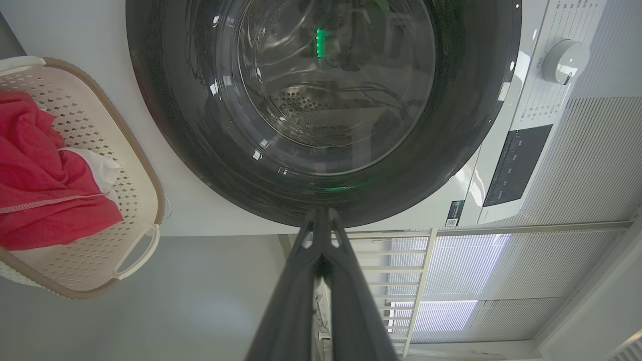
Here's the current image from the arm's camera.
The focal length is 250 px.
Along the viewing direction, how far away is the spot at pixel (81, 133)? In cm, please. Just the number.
38.4
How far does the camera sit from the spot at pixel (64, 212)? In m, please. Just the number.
0.294
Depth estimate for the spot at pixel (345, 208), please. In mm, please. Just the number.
447
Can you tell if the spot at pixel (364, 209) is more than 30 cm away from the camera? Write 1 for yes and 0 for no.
1
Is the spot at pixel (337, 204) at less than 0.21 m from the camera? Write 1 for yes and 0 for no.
0
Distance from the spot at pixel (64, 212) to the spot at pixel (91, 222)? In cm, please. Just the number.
3.1
